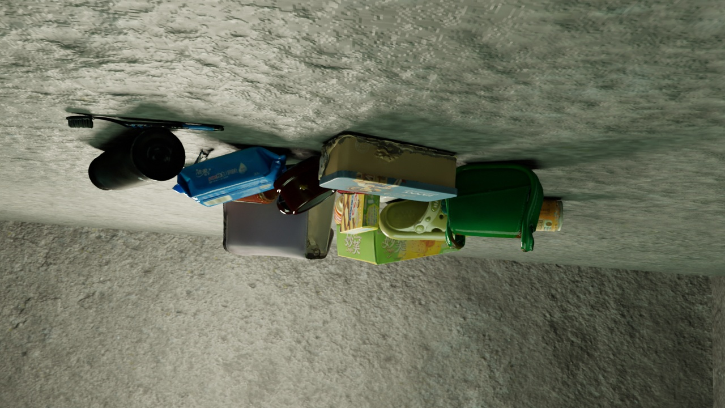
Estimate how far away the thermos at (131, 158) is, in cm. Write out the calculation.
Edges: (88, 169), (184, 149)
Physical size across the line of sight: about 14.2 cm
Size in pixels = sqrt((184 - 88)^2 + (169 - 149)^2) = 98 px
Focal length: about 520 px
Distance = focal length * physical size / size in pixels = 520 * 14.2 / 98 = 75.3 cm
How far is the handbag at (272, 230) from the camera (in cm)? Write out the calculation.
Edges: (223, 232), (333, 232)
Physical size across the line of sight: about 19.6 cm
Size in pixels = 333 - 223 = 110 px
Distance = focal length * physical size / size in pixels = 520 * 19.6 / 110 = 92.7 cm
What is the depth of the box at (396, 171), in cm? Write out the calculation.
Edges: (319, 158), (455, 177)
Physical size across the line of sight: about 17.7 cm
Size in pixels = sqrt((455 - 319)^2 + (177 - 158)^2) = 137 px
Distance = focal length * physical size / size in pixels = 520 * 17.7 / 137 = 67.2 cm
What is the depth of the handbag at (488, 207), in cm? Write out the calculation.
Edges: (444, 202), (543, 202)
Physical size across the line of sight: about 13.5 cm
Size in pixels = 543 - 444 = 99 px
Distance = focal length * physical size / size in pixels = 520 * 13.5 / 99 = 70.9 cm
